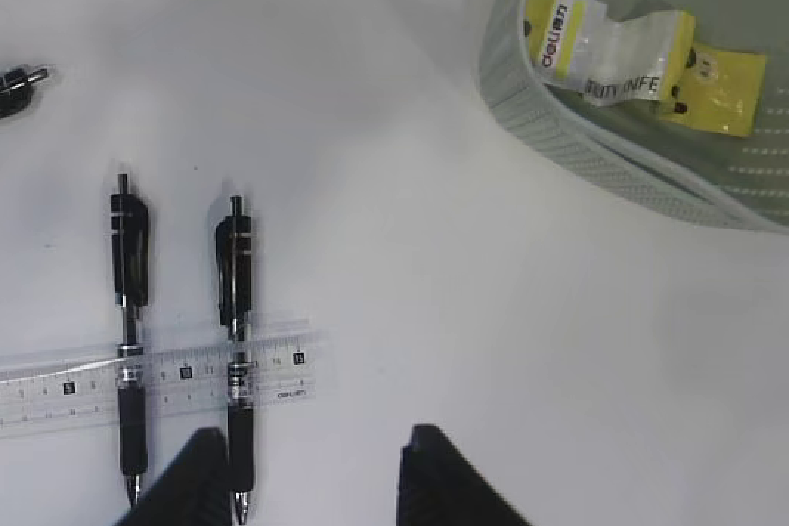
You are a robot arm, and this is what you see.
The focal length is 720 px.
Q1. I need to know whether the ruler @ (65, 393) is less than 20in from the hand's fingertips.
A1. yes

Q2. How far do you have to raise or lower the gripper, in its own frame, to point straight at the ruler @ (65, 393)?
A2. 3.8in down

